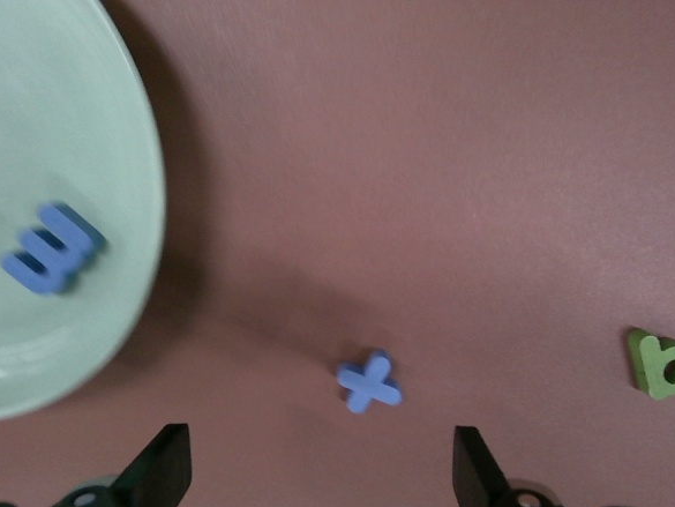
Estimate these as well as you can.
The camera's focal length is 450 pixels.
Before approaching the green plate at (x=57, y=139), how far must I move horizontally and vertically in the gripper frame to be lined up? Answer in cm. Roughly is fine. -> Left 10 cm, up 12 cm
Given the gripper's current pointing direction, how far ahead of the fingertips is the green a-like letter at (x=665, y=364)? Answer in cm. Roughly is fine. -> ~3 cm
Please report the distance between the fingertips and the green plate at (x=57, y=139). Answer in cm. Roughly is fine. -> ~16 cm
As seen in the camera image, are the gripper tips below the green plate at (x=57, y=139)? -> Yes
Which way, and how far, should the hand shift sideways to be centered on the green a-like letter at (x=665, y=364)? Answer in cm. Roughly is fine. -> Right 15 cm
